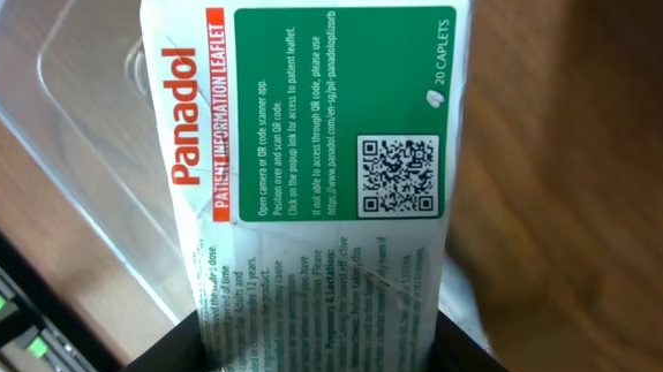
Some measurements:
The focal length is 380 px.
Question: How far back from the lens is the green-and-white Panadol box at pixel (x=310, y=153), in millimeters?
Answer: 64 millimeters.

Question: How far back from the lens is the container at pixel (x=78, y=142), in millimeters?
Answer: 318 millimeters.

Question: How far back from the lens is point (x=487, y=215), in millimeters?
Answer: 244 millimeters.

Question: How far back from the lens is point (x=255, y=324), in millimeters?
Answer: 69 millimeters.

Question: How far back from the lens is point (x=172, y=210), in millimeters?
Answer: 311 millimeters.

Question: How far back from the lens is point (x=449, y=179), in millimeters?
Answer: 66 millimeters.

